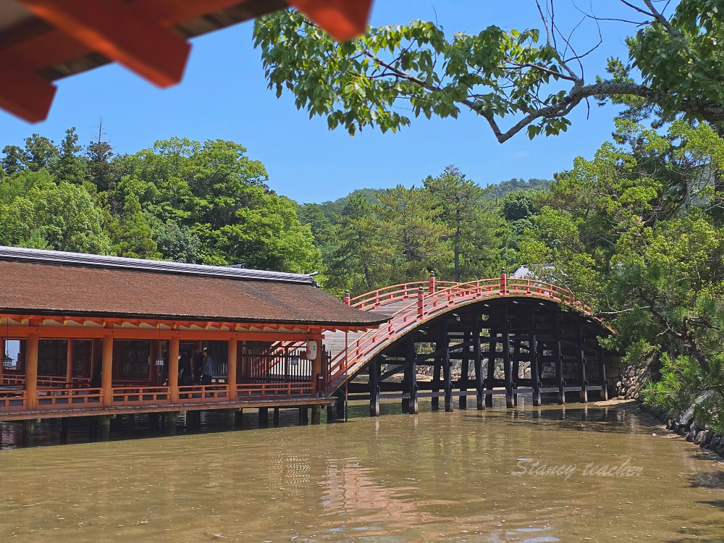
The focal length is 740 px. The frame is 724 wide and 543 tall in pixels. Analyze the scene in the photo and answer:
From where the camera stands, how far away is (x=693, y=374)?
34.2ft

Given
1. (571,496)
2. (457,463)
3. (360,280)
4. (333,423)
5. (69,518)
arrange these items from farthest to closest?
1. (360,280)
2. (333,423)
3. (457,463)
4. (571,496)
5. (69,518)

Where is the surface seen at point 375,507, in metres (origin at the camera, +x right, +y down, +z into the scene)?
(0.20, 3.51, 11.09)

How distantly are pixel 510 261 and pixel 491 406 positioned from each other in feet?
112

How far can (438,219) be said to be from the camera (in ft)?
178

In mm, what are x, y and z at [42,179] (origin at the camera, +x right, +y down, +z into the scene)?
(-21845, -6309, 50844)

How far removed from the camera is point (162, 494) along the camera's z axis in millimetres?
11812

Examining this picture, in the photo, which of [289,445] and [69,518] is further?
[289,445]

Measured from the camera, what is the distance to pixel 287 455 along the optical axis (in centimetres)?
1634

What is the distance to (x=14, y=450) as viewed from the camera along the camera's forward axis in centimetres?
1630

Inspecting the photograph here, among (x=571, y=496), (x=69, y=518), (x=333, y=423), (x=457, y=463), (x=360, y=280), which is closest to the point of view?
(x=69, y=518)

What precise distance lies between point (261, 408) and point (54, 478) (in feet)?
30.5

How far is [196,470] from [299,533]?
526cm

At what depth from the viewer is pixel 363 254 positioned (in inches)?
1930

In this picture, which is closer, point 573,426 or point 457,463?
point 457,463

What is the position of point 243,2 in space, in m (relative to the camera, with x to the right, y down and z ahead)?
(-0.36, -0.82, 2.28)

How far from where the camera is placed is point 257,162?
55.4 metres

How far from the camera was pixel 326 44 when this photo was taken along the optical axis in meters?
6.44

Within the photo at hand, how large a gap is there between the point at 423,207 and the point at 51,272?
116 feet

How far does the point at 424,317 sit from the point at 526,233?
1771 centimetres

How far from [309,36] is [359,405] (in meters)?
25.1

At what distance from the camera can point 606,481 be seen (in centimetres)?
1345

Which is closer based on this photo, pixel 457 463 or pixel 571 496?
pixel 571 496
